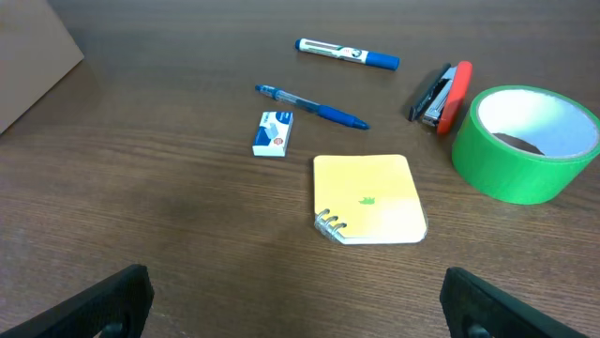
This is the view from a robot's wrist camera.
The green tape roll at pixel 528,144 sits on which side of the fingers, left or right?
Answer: Right
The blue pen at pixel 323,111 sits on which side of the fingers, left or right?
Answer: Right
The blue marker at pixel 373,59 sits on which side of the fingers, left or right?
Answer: Right
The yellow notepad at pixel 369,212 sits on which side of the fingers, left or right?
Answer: Right
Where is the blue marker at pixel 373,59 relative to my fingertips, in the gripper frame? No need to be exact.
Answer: Right: 9 cm / up: 4 cm / forward: 32 cm
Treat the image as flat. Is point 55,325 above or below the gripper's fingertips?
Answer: Below
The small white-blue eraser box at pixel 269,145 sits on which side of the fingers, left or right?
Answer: Left
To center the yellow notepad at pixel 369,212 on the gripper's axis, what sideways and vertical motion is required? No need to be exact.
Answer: Right: 5 cm / down: 6 cm
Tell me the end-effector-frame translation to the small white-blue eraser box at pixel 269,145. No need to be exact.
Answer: Left: 3 cm / down: 3 cm / forward: 20 cm
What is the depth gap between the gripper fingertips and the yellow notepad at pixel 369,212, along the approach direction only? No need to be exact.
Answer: About 13 cm
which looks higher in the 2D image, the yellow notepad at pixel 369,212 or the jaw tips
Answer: The yellow notepad at pixel 369,212
